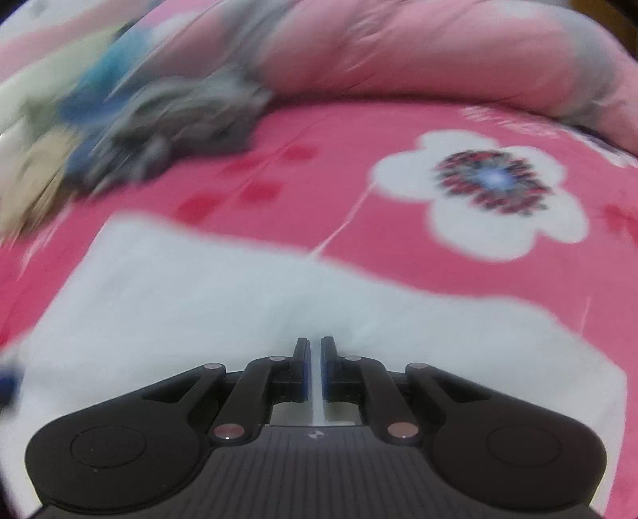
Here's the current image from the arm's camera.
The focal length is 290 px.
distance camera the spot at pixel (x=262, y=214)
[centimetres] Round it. 27cm
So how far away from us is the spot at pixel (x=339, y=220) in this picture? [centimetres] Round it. 25cm
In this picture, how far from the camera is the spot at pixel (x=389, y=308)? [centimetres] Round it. 16cm
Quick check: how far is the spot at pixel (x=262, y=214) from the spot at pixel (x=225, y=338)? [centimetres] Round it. 15cm
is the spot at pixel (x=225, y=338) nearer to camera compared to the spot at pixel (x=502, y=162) yes
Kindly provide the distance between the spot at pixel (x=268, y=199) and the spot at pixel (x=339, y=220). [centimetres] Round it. 8cm
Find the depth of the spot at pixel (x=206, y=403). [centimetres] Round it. 7cm
